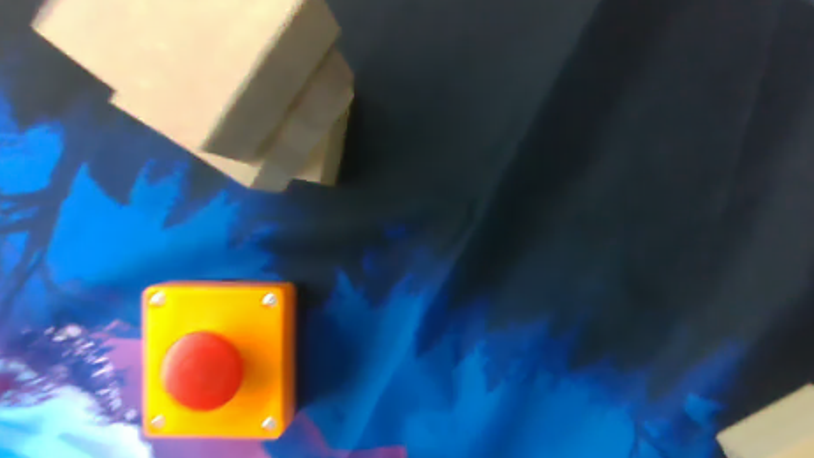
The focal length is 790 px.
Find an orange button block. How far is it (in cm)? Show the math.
Location: (217, 323)
Opposite edges: (219, 282), (219, 437)
Size in pixels = 437 − 282 = 155 px
Actual size ≈ 8.2 cm
Distance = focal length × actual size ÷ size in pixels = 790 × 8.2 ÷ 155 = 41.8 cm
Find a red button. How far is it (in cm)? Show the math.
Location: (201, 369)
Opposite edges: (175, 343), (230, 398)
Size in pixels = √((230 − 175)² + (398 − 343)²) = 78 px
Actual size ≈ 4.0 cm
Distance = focal length × actual size ÷ size in pixels = 790 × 4.0 ÷ 78 = 40.5 cm
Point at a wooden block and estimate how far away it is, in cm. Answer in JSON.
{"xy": [205, 41], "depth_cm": 23.2}
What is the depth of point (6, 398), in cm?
49.8
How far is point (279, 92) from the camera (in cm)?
25.6
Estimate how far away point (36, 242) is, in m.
0.491
